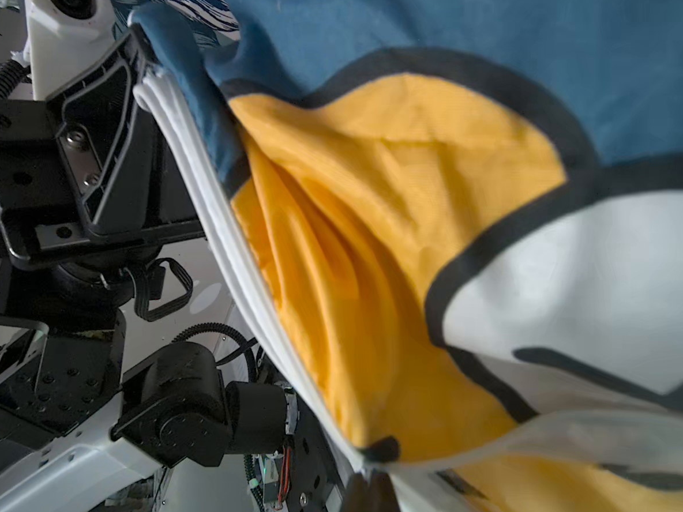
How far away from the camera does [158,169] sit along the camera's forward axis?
0.588 feet

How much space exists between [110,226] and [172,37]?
0.088 m

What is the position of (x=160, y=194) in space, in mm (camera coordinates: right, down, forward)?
(-84, -26, 189)

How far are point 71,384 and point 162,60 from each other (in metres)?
0.229

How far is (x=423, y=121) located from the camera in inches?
3.44

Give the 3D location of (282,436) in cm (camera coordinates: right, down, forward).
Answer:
(-5.6, 16.5, 37.8)

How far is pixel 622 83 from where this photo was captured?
6.3cm

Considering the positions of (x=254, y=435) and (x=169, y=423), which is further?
(x=254, y=435)

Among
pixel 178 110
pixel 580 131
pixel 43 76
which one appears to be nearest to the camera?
pixel 580 131

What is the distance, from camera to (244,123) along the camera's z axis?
110 millimetres

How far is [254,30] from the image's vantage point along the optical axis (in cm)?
11.5

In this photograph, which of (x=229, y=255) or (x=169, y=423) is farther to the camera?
(x=169, y=423)

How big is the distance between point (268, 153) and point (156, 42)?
0.193 ft

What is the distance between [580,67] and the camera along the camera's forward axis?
2.62 inches

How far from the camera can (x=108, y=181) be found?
7.00 inches

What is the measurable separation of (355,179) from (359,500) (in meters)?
0.068

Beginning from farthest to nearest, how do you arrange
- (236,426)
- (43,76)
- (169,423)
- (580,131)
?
1. (236,426)
2. (169,423)
3. (43,76)
4. (580,131)

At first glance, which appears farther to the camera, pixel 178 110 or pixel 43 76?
pixel 43 76

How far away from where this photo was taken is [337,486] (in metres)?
0.315

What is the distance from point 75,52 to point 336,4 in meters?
0.188

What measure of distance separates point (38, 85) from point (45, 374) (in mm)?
163

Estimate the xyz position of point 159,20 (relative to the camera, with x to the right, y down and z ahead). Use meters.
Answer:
(-0.058, -0.070, 0.132)

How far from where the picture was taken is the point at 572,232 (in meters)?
0.075
